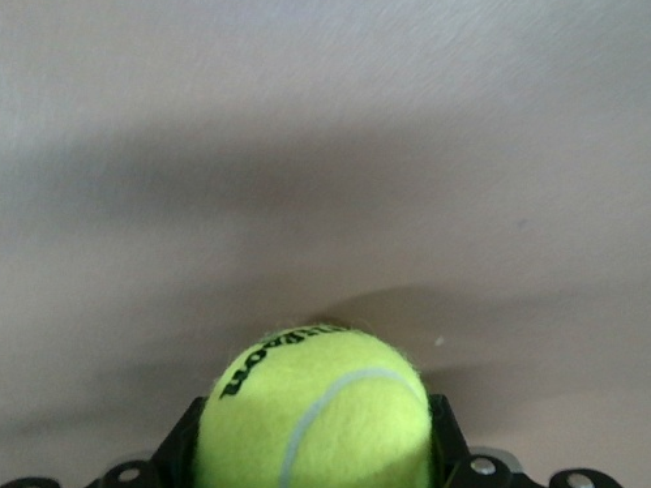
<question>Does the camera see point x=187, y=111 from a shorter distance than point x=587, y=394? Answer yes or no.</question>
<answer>Yes.</answer>
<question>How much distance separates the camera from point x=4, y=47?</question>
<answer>14.0 centimeters.</answer>
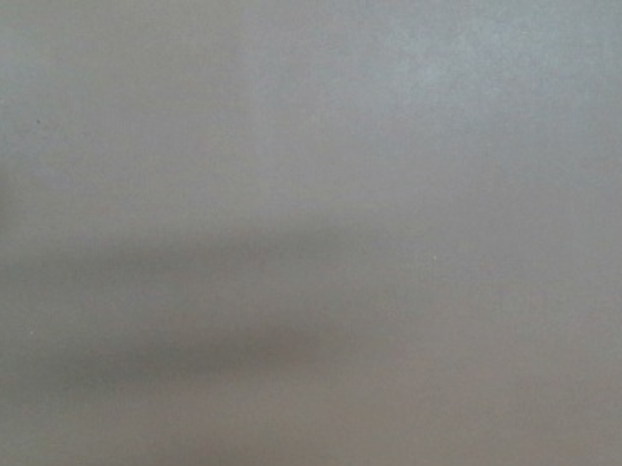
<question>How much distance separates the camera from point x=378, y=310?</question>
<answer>63.4 centimeters.</answer>
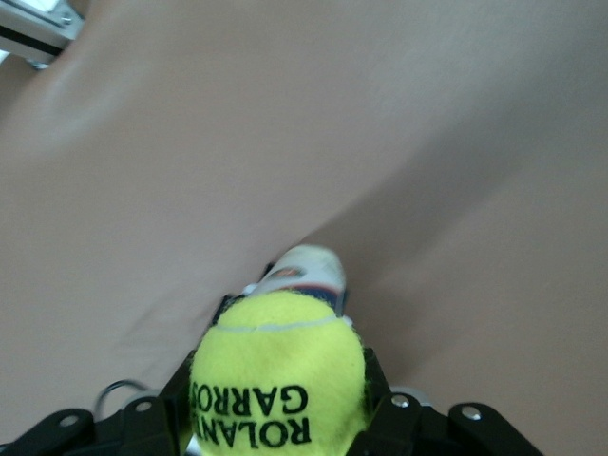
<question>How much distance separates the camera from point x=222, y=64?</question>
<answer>36.7 centimeters.</answer>
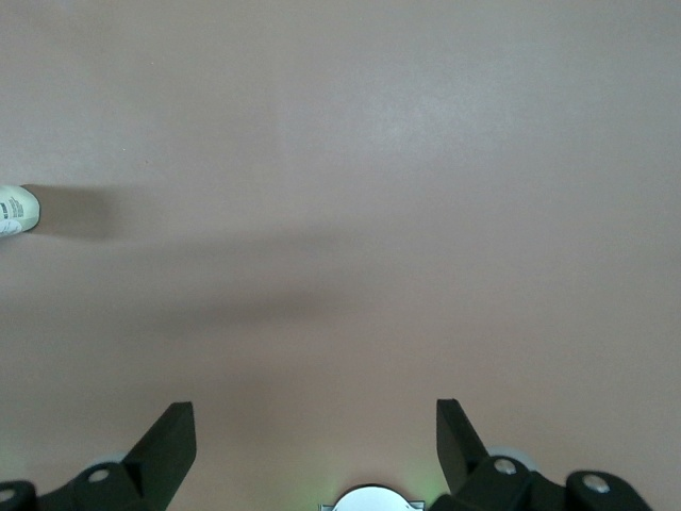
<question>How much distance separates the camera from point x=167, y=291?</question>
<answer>65.1 centimeters.</answer>
